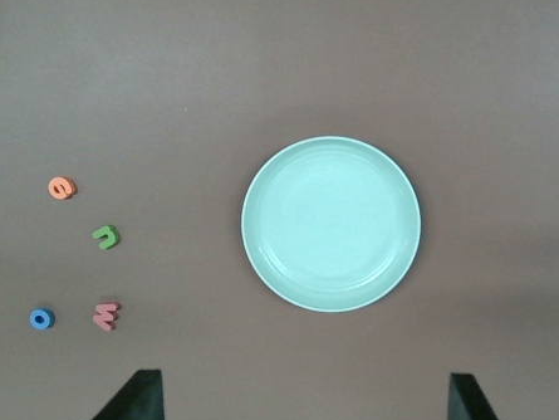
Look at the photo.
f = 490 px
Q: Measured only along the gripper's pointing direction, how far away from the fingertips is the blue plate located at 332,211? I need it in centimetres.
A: 39.7
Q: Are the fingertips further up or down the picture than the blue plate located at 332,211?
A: down
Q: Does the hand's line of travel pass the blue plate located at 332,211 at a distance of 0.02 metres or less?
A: yes
